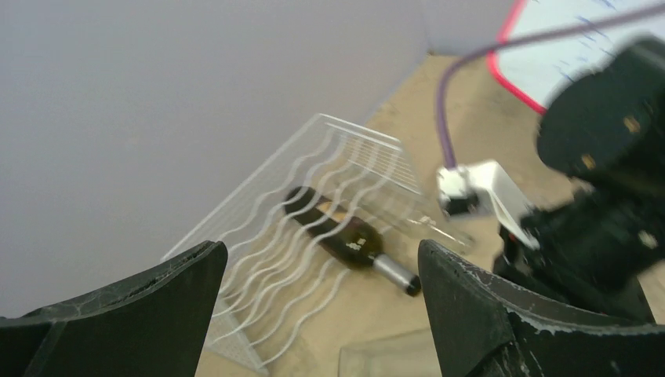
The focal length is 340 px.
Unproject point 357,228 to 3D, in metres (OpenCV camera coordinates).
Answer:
(0.030, 0.056, 0.509)

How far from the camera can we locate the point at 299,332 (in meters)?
0.52

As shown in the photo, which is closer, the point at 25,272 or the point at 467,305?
the point at 467,305

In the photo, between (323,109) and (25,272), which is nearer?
(25,272)

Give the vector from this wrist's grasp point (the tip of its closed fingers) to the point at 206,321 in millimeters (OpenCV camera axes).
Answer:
(-43, 25, -20)

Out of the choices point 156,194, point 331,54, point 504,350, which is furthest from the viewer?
point 331,54

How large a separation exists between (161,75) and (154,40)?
0.162 ft

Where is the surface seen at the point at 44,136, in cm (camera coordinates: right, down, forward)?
(-38.8, -7.3, 44.1)

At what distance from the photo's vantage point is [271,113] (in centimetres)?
64.5

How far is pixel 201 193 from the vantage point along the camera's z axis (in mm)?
602

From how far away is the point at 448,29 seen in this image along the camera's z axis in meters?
0.83

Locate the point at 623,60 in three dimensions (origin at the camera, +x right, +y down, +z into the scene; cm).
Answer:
(12.9, -5.9, 15.0)

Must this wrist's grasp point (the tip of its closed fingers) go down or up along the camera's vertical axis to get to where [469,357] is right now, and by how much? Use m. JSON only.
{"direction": "down", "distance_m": 0.020}

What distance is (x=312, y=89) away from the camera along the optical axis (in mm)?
691

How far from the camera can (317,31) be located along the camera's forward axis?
0.66 m

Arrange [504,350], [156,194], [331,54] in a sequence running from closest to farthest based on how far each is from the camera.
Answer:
[504,350], [156,194], [331,54]

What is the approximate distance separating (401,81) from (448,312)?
823 mm

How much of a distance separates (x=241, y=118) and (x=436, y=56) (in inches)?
21.40

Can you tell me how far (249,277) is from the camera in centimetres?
63.1

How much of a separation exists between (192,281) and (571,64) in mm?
432

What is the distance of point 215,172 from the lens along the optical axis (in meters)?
0.61

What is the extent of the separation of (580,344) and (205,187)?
61.8 cm

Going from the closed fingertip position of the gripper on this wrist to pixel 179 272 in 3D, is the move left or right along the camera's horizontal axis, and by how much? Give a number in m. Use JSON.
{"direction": "left", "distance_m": 0.043}

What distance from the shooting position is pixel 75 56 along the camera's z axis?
1.435 ft

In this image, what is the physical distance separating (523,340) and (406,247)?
477 mm

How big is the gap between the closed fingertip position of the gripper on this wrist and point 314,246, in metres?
0.47

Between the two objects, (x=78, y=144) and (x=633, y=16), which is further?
(x=78, y=144)
